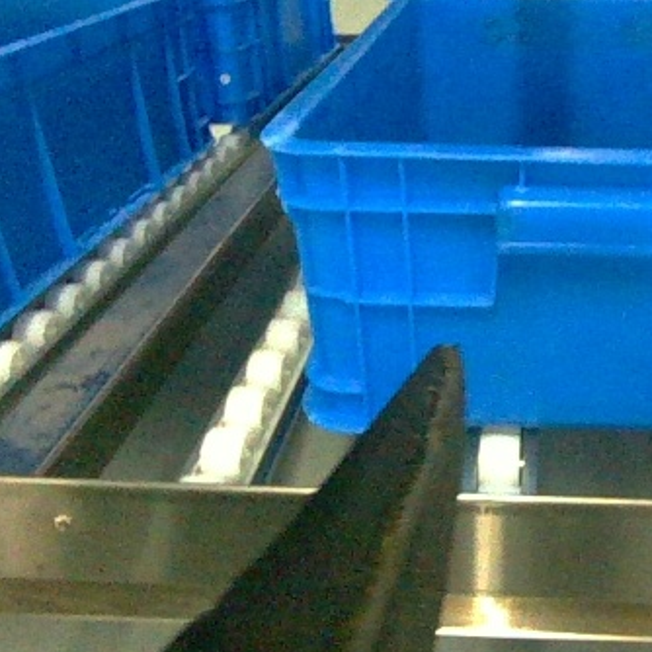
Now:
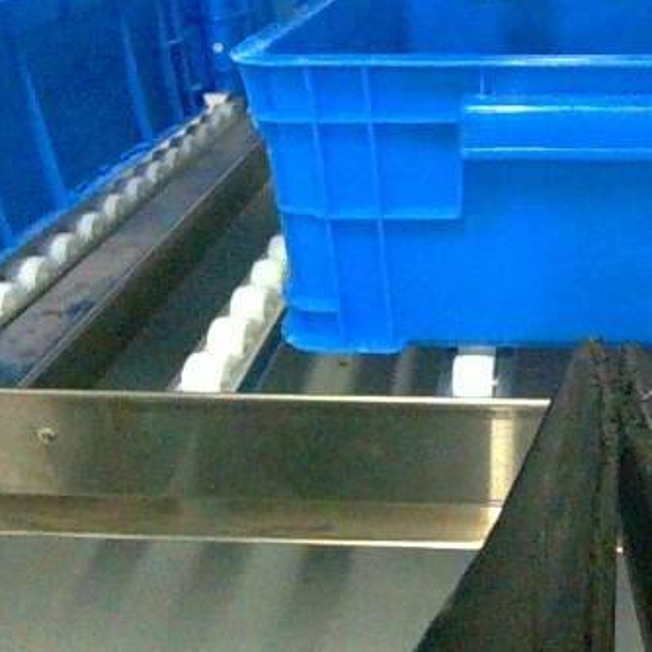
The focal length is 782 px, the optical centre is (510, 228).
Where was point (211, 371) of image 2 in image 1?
[231, 448]
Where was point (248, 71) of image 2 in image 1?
[279, 157]
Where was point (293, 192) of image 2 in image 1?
[322, 276]
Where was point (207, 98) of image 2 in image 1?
[213, 130]
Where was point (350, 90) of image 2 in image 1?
[385, 180]
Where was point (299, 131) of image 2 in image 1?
[331, 219]
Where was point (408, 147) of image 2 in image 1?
[443, 236]
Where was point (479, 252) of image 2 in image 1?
[510, 338]
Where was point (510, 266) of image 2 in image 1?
[541, 352]
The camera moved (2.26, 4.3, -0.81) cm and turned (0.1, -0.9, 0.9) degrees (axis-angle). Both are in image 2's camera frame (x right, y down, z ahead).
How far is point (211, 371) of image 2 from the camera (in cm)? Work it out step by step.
Match in image 1: (231, 448)
Lens distortion: small
Corrected for the turn = (231, 448) rotated by (-0.1, 0.9, -0.9) degrees = (248, 453)
Disparity in y = 453 − 371 = 82 px
Pixels from centre = 453 − 228 = 225 px
Depth = (focal length × move down − pixels from centre × move ahead) ÷ disparity = (782 × 4.3 − 225 × (-0.81)) ÷ 82 = (3362.6 − (-182.25)) ÷ 82 = 3544.85 ÷ 82 = 43.2 cm
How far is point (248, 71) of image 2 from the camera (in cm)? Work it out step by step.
Match in image 1: (279, 157)
Lens distortion: small
Corrected for the turn = (279, 157) rotated by (-0.1, 0.9, -0.9) degrees = (291, 162)
Disparity in y = 162 − 71 = 91 px
Pixels from centre = 162 − 228 = -66 px
Depth = (focal length × move down − pixels from centre × move ahead) ÷ disparity = (782 × 4.3 − (-66) × (-0.81)) ÷ 91 = (3362.6 − 53.46) ÷ 91 = 3309.14 ÷ 91 = 36.4 cm
